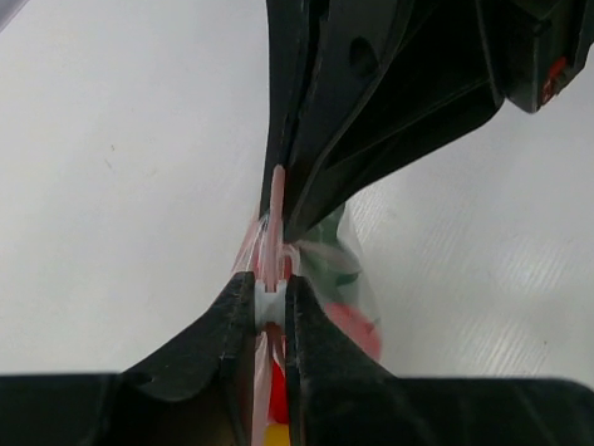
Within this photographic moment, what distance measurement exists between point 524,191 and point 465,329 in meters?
0.14

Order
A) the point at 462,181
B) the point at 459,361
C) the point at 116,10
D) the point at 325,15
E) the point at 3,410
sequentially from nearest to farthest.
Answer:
1. the point at 3,410
2. the point at 325,15
3. the point at 459,361
4. the point at 462,181
5. the point at 116,10

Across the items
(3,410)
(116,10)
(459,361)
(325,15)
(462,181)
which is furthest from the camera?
(116,10)

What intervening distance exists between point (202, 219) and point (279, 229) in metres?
0.31

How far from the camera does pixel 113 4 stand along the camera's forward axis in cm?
53.0

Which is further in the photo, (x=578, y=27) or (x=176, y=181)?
(x=176, y=181)

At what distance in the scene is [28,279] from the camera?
44.1cm

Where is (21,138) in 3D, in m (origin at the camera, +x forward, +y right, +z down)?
(0.486, -0.275, -0.084)

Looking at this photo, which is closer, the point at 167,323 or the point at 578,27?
the point at 578,27

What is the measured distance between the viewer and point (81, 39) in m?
0.52

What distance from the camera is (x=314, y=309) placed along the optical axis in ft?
0.36

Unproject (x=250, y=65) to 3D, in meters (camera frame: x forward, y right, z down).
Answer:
(0.497, -0.047, -0.158)

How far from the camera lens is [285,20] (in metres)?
0.12

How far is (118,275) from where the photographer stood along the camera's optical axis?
43.8cm

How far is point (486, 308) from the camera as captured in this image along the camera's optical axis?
0.41 meters

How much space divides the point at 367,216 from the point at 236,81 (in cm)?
19.1

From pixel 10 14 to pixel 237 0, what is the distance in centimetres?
25.2

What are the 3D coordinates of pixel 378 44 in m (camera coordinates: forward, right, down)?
(0.098, 0.016, -0.035)

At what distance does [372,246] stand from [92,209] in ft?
0.86

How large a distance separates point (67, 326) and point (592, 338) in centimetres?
44.6

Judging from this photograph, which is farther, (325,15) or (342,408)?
(325,15)

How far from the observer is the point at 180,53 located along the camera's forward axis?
0.51 m

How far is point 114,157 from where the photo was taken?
0.47m
